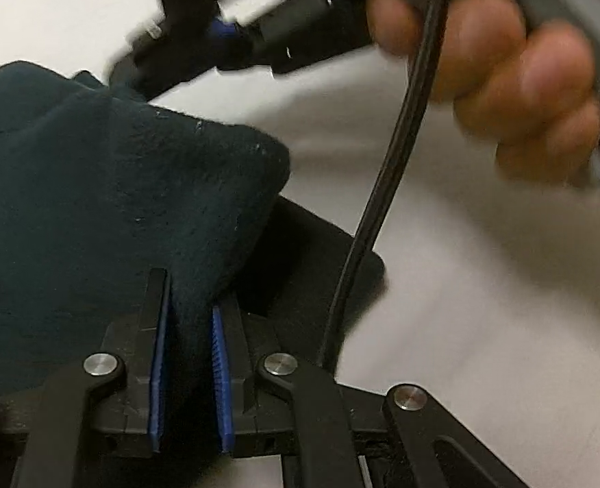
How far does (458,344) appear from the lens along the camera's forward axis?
133 mm

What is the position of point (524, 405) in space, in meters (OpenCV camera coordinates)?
(0.075, 0.053, 0.117)

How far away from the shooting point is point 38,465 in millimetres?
46

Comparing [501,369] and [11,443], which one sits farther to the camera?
[501,369]

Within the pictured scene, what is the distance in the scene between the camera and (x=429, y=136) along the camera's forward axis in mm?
192

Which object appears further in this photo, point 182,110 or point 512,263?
point 182,110

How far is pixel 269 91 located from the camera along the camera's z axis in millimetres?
225

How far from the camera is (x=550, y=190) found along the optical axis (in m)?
0.165

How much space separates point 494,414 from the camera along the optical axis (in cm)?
11.7

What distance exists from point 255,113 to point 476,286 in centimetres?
14.1

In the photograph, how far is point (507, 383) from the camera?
122mm

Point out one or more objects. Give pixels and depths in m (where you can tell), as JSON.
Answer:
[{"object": "white bed sheet", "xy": [476, 280], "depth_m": 0.146}, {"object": "black cable", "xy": [421, 88]}, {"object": "dark teal fleece garment", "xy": [10, 239]}]

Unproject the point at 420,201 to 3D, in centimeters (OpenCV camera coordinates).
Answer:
(5.0, -1.6, 17.0)

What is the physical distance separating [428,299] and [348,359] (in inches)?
1.38

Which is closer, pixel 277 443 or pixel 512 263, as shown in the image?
pixel 277 443

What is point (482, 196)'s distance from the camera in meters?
0.168

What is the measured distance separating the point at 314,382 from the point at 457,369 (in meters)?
0.072

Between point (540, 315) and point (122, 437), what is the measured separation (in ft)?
0.448
